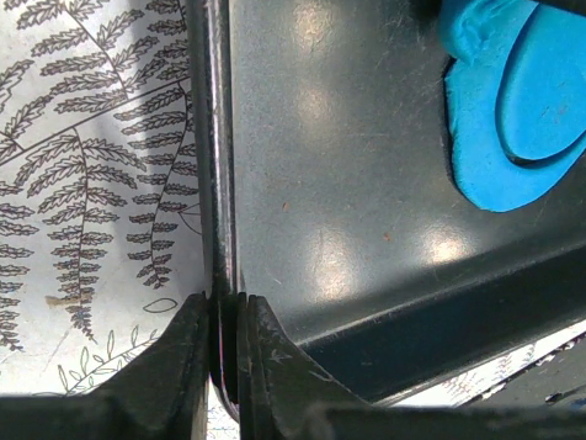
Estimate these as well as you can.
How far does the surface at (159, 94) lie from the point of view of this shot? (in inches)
approximately 4.6 inches
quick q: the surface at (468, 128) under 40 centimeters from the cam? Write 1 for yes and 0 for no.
1
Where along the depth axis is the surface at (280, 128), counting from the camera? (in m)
approximately 0.135 meters
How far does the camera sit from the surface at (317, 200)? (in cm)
approximately 15.1 centimeters
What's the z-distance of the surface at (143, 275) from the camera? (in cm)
approximately 13.5 centimeters
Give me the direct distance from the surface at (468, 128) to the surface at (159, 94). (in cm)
approximately 9.5 centimeters
